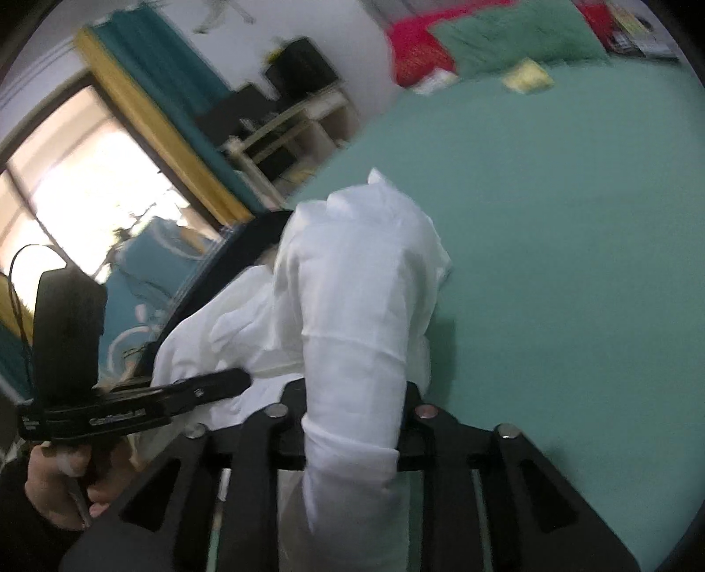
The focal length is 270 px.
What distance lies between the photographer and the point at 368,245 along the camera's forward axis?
8.8 cm

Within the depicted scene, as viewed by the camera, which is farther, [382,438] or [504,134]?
[504,134]

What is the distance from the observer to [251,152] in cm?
128.5

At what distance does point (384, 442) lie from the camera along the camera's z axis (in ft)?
0.204

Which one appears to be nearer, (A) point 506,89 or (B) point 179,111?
(A) point 506,89

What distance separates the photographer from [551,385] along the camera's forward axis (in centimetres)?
9.6

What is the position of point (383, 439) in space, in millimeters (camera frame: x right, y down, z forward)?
(9, 39, 63)

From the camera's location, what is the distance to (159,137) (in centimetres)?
100.4

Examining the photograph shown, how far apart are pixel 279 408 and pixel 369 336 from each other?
0.037m

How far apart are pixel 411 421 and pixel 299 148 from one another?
1.904 meters

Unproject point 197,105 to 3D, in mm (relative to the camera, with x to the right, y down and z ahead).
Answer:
(-969, -1182, 1208)

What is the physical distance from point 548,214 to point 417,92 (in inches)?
42.04

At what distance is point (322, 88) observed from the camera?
1.299m

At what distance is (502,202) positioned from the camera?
7.98 inches

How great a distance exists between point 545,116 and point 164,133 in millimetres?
1610

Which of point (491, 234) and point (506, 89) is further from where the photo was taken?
point (506, 89)

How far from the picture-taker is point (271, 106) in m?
1.418
